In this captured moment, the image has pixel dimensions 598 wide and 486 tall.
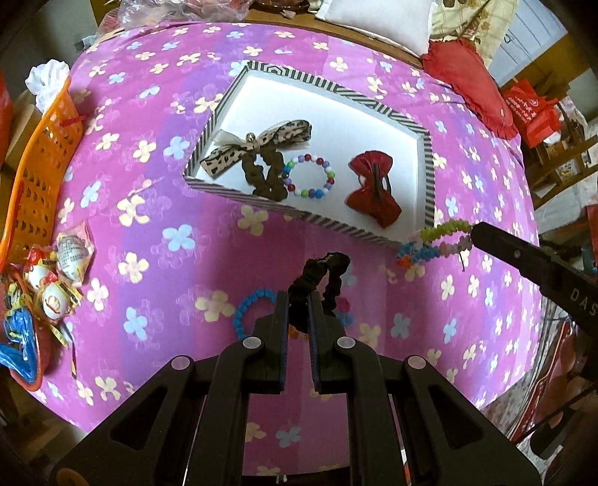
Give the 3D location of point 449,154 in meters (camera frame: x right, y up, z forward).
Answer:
(0.320, 0.190, 0.378)

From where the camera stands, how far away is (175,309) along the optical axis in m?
0.237

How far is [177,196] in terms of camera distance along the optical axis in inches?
10.16

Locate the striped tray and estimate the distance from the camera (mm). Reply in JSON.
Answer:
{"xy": [428, 149], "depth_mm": 320}

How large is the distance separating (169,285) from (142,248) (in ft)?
0.192

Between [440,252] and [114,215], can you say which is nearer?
[440,252]

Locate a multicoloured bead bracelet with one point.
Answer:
[310,175]

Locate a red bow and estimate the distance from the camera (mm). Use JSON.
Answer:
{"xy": [373, 186], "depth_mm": 292}

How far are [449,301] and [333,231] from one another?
9.32 inches

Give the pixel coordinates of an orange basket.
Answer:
(37, 157)

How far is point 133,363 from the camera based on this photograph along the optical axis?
0.210 meters

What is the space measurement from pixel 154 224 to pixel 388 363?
282 millimetres

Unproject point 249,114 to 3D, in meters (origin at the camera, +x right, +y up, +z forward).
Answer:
(-0.068, 0.190, 0.292)

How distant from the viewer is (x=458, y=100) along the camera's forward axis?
440 mm

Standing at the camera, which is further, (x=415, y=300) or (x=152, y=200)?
(x=415, y=300)

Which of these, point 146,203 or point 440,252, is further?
point 146,203

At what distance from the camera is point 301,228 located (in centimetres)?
28.4

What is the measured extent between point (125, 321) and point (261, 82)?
15.84 inches

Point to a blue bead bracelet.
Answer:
(248, 306)

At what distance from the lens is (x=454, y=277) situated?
32.5 cm

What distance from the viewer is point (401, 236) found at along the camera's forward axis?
1.018 ft

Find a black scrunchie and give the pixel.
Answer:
[321,276]

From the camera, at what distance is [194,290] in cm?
24.6
